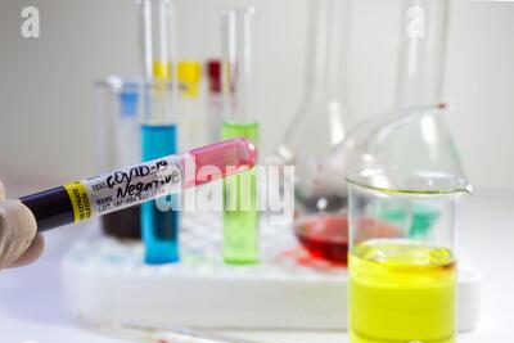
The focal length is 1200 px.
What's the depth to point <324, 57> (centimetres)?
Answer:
Around 63.6 centimetres
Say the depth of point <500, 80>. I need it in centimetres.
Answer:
Around 67.1 centimetres
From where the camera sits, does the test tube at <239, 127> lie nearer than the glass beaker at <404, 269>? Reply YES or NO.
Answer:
NO
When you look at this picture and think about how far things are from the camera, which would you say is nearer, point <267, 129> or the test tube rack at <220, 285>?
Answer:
The test tube rack at <220, 285>
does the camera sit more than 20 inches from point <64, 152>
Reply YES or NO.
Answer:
YES
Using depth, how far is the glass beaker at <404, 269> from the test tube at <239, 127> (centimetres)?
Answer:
Around 11.5 centimetres
